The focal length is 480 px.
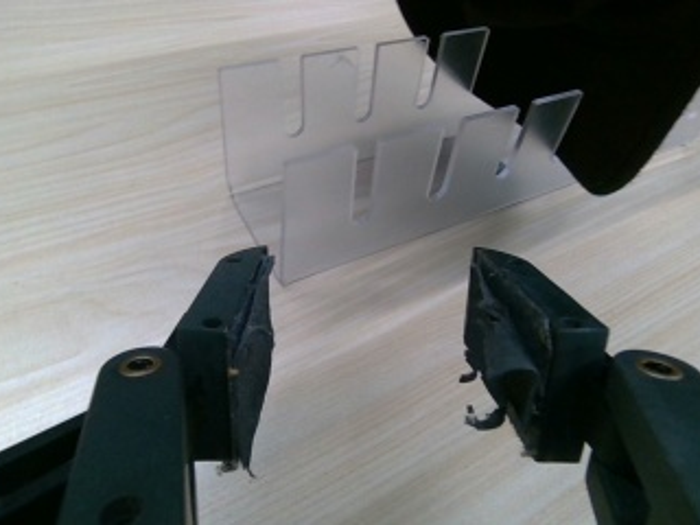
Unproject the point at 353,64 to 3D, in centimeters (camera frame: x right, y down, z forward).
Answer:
(0.1, -9.1, 21.7)

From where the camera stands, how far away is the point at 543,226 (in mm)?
259

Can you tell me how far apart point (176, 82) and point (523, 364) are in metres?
0.30

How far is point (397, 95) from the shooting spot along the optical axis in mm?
242

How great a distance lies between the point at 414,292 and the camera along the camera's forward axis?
0.22m

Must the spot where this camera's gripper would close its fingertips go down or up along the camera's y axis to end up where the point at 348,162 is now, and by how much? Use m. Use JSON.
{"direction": "up", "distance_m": 0.043}

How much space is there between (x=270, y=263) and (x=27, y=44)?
1.081ft

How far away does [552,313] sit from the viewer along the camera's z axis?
0.260ft

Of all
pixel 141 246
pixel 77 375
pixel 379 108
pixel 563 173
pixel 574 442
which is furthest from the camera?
pixel 563 173

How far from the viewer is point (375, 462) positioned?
16.7 cm

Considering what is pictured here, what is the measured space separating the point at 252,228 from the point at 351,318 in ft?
0.22

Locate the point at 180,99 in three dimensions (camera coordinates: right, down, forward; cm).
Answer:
(-10.7, -10.3, 29.4)

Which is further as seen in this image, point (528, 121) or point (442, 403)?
point (528, 121)

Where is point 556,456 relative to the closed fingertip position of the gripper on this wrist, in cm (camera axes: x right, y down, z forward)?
(2.9, 2.4, -3.5)

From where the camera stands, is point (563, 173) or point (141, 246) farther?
point (563, 173)

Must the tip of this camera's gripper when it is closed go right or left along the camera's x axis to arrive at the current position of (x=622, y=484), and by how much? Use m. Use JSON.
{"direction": "right", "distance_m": 0.034}

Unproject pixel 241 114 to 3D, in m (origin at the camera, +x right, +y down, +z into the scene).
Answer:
(-0.048, -0.065, 0.207)

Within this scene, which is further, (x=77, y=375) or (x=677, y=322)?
(x=677, y=322)

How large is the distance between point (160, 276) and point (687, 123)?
33.0 cm

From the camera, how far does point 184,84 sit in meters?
0.30

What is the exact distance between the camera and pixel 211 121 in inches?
11.16

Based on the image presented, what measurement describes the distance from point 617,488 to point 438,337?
13.5 cm

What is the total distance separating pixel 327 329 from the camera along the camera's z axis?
199mm

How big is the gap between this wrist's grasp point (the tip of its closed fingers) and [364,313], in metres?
0.09

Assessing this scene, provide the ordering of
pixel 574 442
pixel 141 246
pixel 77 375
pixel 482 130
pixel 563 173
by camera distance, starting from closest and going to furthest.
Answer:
pixel 574 442 → pixel 77 375 → pixel 482 130 → pixel 141 246 → pixel 563 173

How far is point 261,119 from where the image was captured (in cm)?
21.4

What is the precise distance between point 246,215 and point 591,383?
0.19 meters
